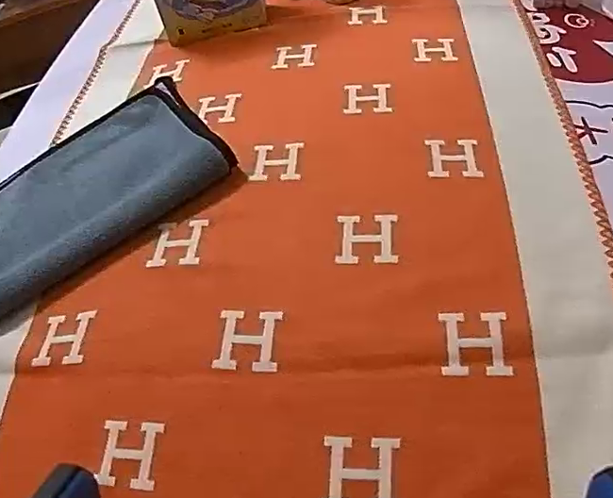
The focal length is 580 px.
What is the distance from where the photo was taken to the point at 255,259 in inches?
16.91

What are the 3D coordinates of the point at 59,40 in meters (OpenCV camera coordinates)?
(-1.055, -0.905, 2.199)

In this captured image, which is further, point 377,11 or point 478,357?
point 377,11

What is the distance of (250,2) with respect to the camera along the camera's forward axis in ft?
2.118

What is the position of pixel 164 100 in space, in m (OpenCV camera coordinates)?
(-0.144, -0.151, 0.559)

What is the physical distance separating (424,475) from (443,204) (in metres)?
0.212

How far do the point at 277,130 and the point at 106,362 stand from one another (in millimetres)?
259

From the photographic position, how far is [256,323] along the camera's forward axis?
394 mm

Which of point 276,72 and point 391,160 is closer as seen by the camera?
point 391,160

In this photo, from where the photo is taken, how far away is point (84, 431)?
0.361 metres

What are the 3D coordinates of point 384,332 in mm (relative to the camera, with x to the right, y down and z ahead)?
(50, 54, 370)

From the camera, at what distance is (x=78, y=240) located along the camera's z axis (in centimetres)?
45.4

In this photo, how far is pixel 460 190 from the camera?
0.438 metres

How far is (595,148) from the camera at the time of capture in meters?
0.448

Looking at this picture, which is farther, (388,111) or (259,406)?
(388,111)

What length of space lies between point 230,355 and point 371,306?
0.328 feet

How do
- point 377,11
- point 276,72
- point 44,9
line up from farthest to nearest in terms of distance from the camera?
point 44,9 → point 377,11 → point 276,72

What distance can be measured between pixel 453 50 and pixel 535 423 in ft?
1.339

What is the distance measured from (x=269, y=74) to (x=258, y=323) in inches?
12.28

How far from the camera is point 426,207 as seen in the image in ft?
1.422

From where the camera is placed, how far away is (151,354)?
0.392 meters

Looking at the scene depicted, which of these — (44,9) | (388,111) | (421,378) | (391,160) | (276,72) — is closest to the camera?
(421,378)

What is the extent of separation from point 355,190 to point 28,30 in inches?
90.04
